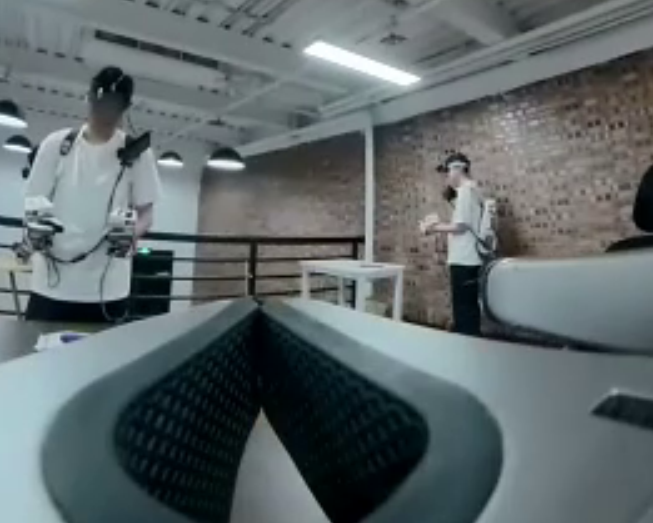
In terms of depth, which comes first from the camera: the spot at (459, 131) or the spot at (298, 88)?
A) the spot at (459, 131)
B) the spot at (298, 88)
A
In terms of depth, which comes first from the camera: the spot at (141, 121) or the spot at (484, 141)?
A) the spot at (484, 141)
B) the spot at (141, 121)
A
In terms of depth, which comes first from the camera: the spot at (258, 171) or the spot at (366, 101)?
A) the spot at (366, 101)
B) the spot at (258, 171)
A
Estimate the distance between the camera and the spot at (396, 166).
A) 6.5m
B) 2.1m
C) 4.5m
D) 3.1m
C
